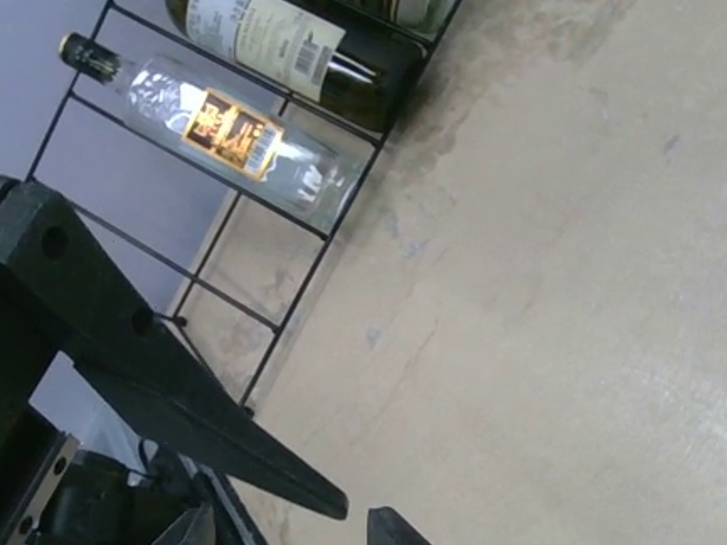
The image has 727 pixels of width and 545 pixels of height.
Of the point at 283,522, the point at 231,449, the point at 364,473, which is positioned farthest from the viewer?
the point at 283,522

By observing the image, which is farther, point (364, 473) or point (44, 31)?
point (44, 31)

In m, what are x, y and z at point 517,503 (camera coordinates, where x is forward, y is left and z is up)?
(0.405, -0.085, -0.129)

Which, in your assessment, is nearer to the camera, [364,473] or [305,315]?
[364,473]

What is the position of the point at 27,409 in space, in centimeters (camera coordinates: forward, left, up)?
(21.0, 10.2, -4.1)

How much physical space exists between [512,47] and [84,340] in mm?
451

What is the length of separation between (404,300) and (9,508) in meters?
0.361

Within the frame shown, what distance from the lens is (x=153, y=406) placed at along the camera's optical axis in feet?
0.621

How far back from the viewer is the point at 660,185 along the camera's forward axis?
41.6 cm

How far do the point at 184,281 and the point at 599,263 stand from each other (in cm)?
51.9

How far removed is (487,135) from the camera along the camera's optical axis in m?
0.534

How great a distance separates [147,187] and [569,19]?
0.486 metres

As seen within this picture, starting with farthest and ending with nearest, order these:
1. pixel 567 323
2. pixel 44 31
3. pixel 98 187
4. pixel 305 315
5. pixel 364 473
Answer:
pixel 98 187, pixel 44 31, pixel 305 315, pixel 364 473, pixel 567 323

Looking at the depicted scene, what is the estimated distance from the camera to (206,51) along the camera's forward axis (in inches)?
23.75

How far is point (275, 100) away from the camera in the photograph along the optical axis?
600mm

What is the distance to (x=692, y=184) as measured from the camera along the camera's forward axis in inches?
15.82

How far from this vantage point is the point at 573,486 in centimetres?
38.6

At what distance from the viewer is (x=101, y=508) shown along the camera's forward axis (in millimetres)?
543

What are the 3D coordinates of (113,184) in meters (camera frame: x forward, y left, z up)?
(0.791, 0.276, 0.097)

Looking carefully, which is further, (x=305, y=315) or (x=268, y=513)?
(x=305, y=315)

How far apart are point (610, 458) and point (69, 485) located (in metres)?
0.388

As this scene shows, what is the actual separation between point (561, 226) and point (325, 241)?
8.49 inches

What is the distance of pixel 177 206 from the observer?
2.753 feet
